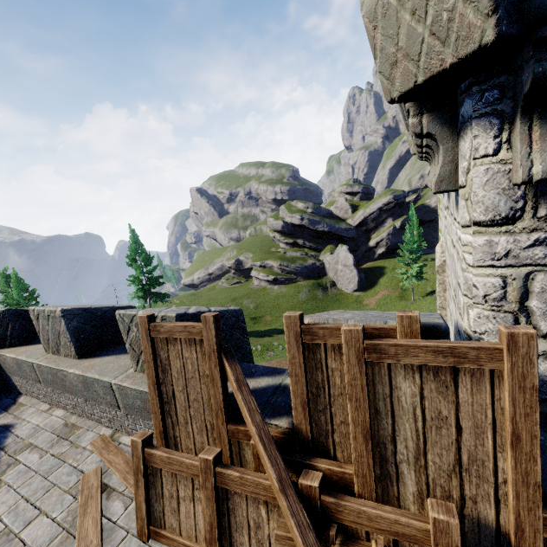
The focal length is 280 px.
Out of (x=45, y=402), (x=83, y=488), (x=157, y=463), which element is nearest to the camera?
(x=157, y=463)

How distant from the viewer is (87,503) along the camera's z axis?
346 cm

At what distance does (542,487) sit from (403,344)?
116cm

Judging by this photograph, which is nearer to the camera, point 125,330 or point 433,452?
point 433,452

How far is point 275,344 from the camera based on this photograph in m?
31.5

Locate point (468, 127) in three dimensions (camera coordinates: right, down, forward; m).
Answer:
(1.49, -1.12, 2.13)

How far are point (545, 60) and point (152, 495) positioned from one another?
479 cm

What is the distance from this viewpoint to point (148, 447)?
3.01 m

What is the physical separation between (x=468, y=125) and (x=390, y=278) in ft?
169

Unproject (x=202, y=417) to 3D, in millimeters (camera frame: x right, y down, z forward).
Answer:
(-804, 1644, 3145)

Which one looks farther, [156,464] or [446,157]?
[156,464]

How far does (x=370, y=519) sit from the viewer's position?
6.69 feet

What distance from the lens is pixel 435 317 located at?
2762mm

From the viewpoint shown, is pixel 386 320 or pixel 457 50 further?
pixel 386 320

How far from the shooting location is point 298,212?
188 ft

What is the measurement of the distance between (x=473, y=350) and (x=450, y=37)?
196 centimetres

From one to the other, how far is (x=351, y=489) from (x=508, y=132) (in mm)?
3002

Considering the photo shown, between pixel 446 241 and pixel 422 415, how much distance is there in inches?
125

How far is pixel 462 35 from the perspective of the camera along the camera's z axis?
5.32ft

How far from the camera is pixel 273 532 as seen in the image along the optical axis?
7.88 feet

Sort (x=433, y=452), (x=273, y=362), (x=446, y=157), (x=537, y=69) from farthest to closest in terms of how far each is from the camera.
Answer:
(x=273, y=362) > (x=446, y=157) > (x=433, y=452) > (x=537, y=69)

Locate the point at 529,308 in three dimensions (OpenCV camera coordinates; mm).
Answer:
(2021, 279, 2195)

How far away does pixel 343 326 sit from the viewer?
2170 mm
